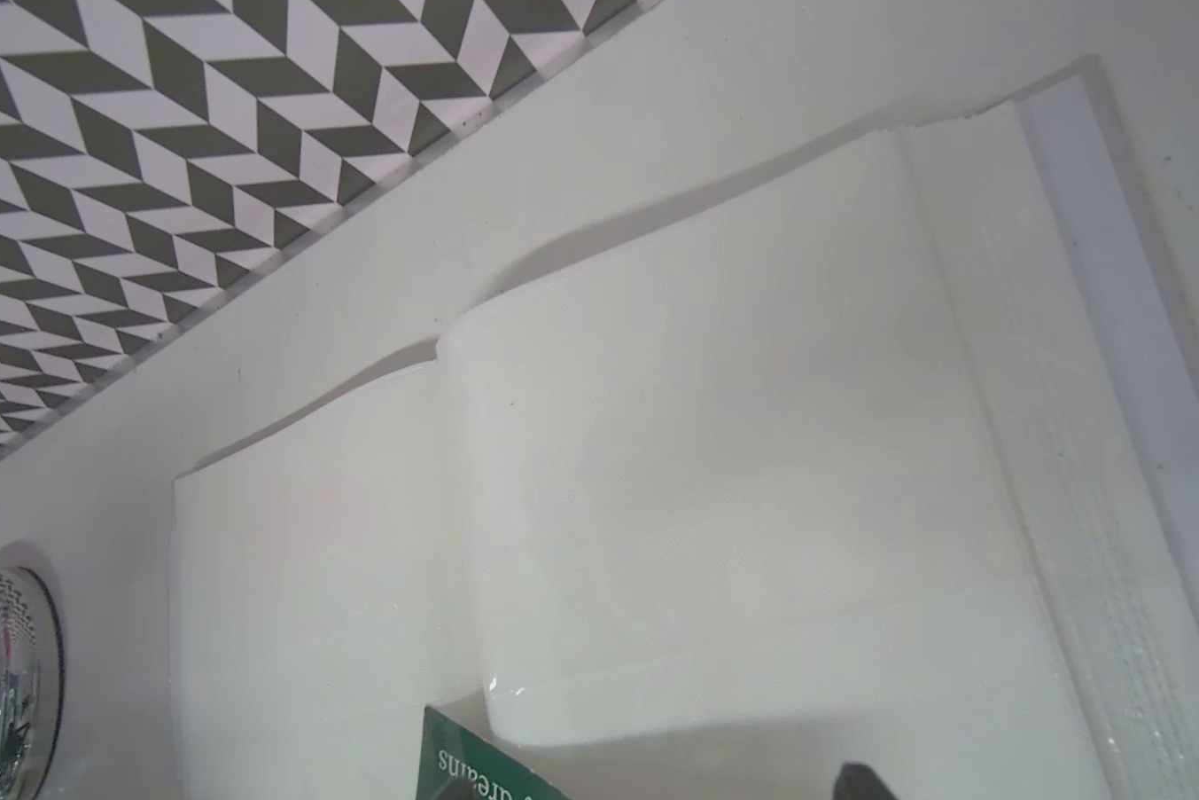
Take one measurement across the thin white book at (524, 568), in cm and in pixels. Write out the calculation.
Actual size ~ 39.1 cm
Edges: (170, 587), (1167, 535)
Apparent size = sqrt((1167 - 170)**2 + (587 - 535)**2) = 998 px
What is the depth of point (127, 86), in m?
0.251
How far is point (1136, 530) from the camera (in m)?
0.143
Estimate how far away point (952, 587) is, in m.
0.157
